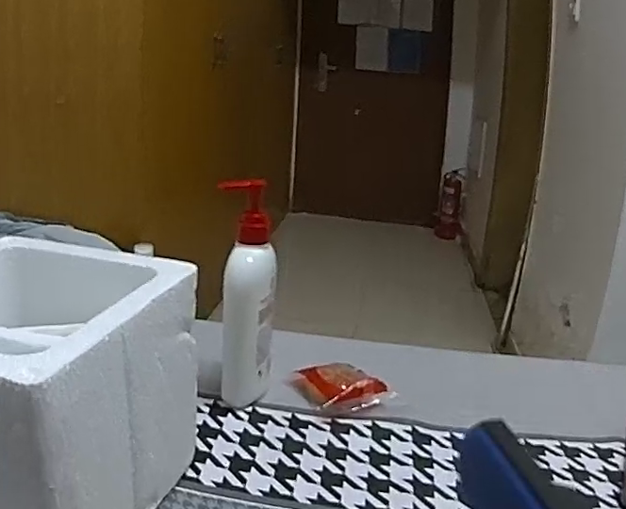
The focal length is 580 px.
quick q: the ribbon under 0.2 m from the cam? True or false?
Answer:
can't see any ribbon
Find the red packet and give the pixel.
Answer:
(340, 383)
